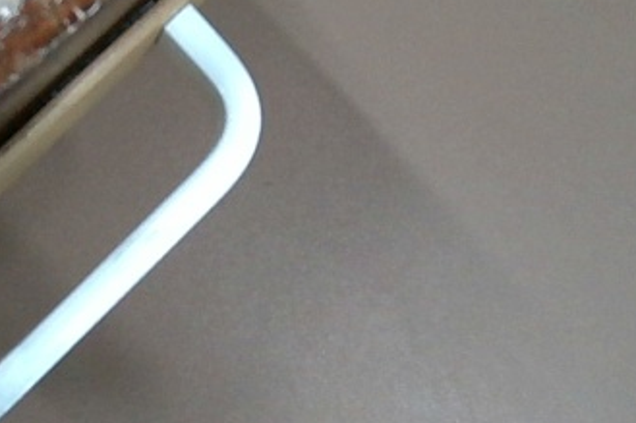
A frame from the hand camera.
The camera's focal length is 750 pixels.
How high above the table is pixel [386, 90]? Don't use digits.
Zero inches
